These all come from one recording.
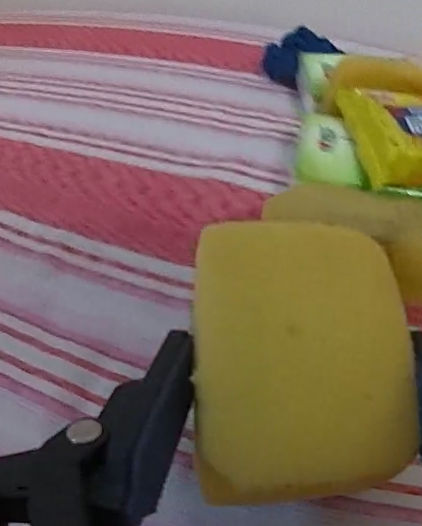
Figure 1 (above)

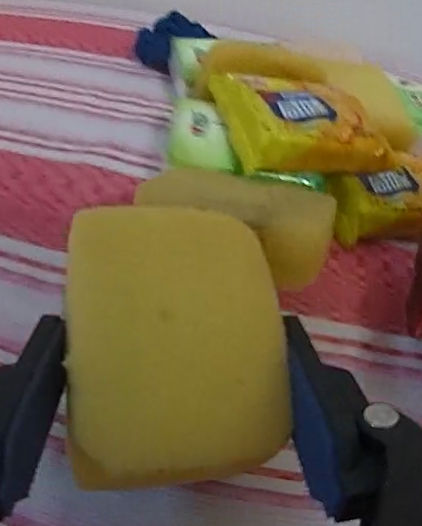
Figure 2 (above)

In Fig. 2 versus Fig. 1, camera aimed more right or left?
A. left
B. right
B.
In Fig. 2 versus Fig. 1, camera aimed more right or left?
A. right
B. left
A.
